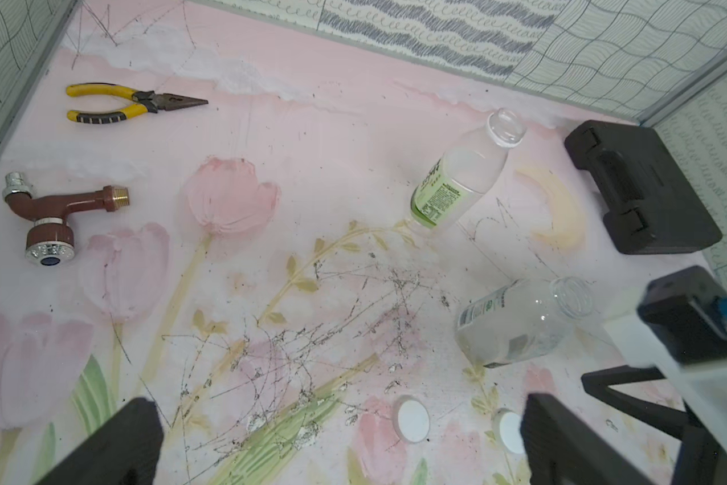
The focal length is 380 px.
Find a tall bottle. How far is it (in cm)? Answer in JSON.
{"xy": [464, 174], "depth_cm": 43.2}
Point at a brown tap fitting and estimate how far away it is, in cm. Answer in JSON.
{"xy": [49, 241], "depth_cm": 35.9}
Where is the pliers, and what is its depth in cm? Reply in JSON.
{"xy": [148, 101], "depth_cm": 49.7}
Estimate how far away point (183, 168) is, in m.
0.48
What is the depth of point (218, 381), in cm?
37.9
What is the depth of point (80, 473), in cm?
6.9
